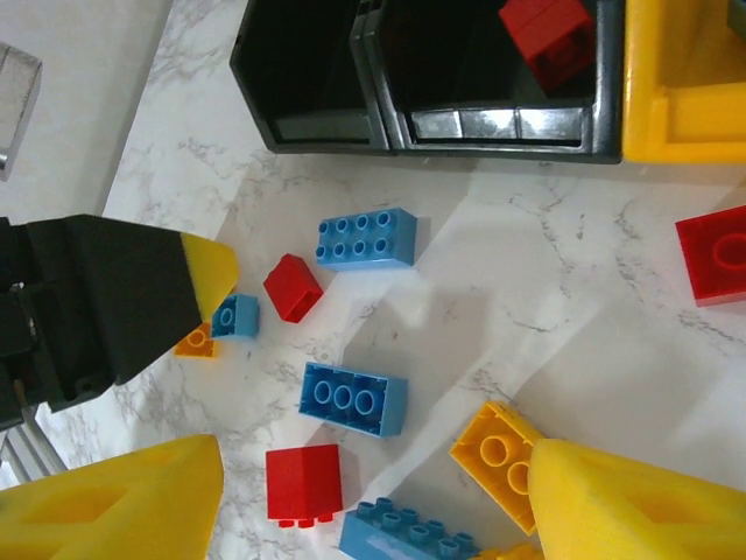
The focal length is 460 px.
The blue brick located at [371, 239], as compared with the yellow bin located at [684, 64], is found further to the left in the image.
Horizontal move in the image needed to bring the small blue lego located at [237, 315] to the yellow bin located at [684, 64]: right.
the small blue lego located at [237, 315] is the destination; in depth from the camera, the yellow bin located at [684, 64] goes farther
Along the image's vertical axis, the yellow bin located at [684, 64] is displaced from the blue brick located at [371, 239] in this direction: up.
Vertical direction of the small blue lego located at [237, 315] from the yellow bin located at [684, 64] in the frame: down
